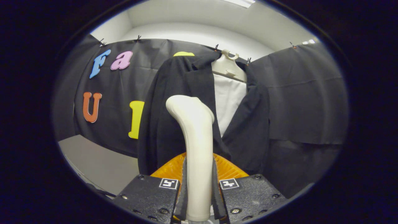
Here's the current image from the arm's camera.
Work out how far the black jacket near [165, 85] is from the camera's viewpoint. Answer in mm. 227
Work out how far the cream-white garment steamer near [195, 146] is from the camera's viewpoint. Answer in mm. 109
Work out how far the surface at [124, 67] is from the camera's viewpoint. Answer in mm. 555
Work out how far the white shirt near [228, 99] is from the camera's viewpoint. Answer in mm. 267
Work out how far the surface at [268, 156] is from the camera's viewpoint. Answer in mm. 482
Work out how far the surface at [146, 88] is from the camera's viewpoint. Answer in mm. 638
